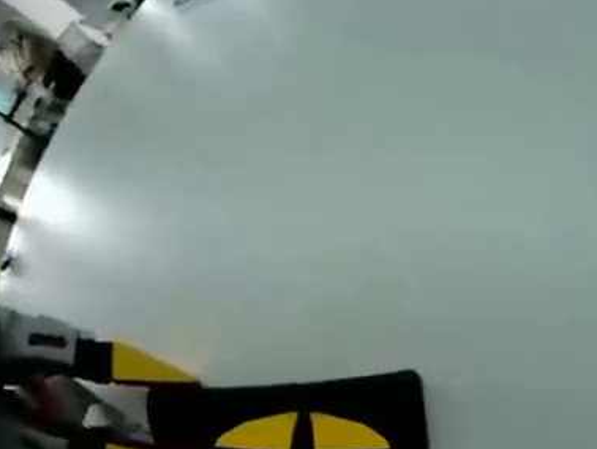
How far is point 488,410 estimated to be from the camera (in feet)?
0.325

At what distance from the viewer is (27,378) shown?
0.133 meters

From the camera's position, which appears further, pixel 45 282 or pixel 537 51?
pixel 45 282

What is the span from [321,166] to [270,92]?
0.093m

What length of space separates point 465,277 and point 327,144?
0.108 m

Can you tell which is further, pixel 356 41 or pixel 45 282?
pixel 45 282

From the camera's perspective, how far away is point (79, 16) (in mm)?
2856

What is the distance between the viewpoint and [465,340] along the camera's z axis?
4.56 inches

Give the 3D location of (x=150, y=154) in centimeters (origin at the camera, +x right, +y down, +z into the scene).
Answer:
(-14.3, -7.1, 29.9)

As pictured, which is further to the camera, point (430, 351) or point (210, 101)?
point (210, 101)

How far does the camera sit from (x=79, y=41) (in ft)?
8.051

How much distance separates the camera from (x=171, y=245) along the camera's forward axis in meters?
0.225

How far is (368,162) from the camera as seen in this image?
0.565 feet

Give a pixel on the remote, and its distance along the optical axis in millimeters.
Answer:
[401,418], 99 millimeters

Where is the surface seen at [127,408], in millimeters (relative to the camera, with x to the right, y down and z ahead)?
(-120, 125, 183)

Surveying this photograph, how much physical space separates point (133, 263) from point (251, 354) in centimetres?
14.1

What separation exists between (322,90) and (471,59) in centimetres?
10.0

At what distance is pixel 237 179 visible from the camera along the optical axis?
0.217 m
